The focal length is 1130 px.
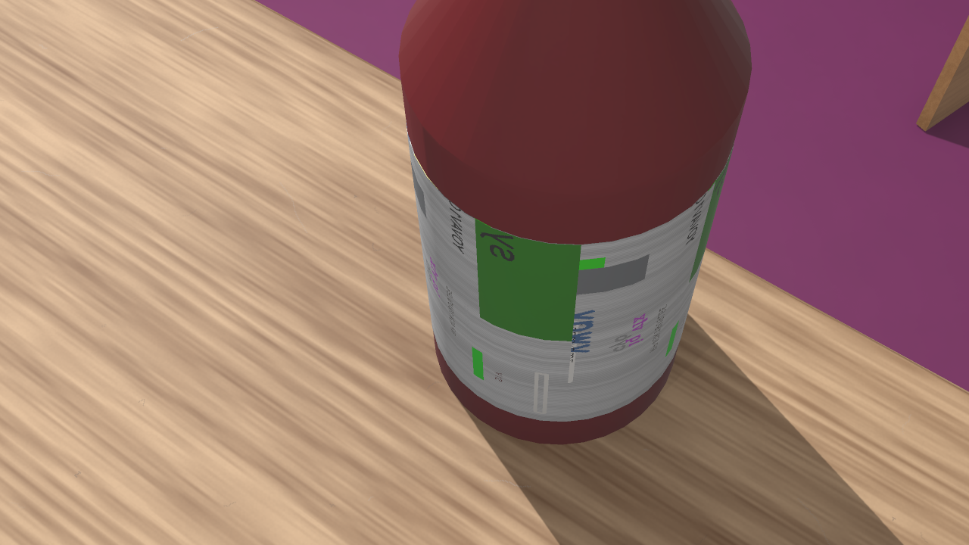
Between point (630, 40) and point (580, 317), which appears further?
point (580, 317)

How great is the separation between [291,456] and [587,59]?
150 millimetres

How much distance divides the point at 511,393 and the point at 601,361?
28 millimetres

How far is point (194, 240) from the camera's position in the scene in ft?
1.07

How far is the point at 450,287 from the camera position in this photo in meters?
0.24

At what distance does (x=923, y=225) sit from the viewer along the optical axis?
119.2 cm

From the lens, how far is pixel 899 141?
4.098 ft

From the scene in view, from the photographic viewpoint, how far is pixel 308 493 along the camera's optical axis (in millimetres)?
286

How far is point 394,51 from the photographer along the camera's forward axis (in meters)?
1.33

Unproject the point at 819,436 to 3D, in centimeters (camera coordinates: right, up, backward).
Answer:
(8.6, -4.2, -29.1)

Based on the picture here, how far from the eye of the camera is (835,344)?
0.999 ft

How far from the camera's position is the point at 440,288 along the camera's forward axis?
25.3 centimetres

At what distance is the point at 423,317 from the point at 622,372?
0.231ft

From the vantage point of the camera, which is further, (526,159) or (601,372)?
(601,372)

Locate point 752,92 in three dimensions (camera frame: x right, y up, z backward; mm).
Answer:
(306, 205, -1289)

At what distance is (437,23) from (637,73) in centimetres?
3.7

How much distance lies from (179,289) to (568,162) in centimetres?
16.2

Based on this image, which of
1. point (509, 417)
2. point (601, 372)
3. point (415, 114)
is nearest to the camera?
point (415, 114)

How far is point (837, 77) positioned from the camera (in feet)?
4.26

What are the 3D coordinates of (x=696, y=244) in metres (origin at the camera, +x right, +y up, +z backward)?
(0.043, 0.006, -0.231)

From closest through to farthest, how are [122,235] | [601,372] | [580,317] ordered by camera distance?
[580,317] < [601,372] < [122,235]

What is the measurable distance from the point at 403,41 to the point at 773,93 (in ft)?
3.74

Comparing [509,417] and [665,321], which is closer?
[665,321]
